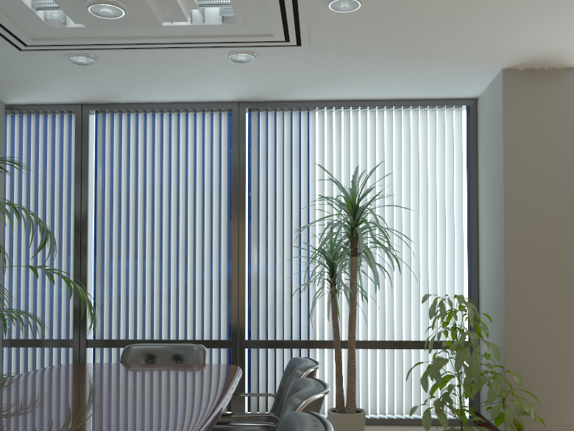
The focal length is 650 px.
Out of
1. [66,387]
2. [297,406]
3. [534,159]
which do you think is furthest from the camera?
[534,159]

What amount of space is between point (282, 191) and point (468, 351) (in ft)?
8.05

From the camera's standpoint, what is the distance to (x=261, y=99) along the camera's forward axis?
621 cm

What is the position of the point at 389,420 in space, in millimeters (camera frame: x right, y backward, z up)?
(950, -5881, -1891)

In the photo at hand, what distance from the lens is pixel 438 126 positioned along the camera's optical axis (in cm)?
627

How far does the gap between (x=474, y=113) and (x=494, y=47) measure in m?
1.34

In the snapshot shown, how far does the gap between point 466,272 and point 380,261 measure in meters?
0.83

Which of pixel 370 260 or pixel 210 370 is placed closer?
pixel 210 370

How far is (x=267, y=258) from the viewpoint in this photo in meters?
6.25

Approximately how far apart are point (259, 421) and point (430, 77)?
343 centimetres

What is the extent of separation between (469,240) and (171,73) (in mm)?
3091

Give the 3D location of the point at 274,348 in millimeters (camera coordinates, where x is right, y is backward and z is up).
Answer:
(-117, -6161, -1279)

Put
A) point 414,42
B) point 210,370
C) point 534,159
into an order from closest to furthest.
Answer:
point 210,370 < point 414,42 < point 534,159

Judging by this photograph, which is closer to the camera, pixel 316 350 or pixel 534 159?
pixel 534 159

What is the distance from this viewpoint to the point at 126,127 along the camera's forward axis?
21.0 feet

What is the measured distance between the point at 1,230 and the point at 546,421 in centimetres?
511

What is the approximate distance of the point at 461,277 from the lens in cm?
608

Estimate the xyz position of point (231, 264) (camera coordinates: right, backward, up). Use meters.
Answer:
(-0.54, -6.27, -0.48)

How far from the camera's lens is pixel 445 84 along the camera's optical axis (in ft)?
18.8

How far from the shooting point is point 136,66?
5282mm

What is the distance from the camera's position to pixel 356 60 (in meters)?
5.13

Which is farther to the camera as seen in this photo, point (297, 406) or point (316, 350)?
point (316, 350)

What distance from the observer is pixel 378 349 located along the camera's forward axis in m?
6.08
